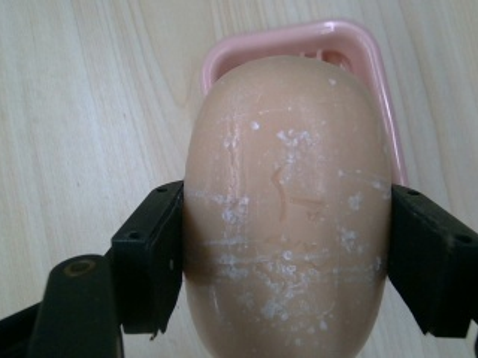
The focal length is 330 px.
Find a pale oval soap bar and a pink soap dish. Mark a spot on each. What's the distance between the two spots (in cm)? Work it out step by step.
Pale oval soap bar: pixel (289, 173), depth ~ 6.8 cm
Pink soap dish: pixel (333, 41), depth ~ 15.2 cm
Difference across the image ~ 7.1 cm
Depth difference = 15.2 - 6.8 = 8.4 cm
Total distance = sqrt(difference across the image**2 + depth difference**2) = sqrt(7.1**2 + 8.4**2) = 11.0 cm
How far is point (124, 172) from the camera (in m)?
0.178
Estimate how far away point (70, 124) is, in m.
0.179
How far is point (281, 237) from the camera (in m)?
0.068
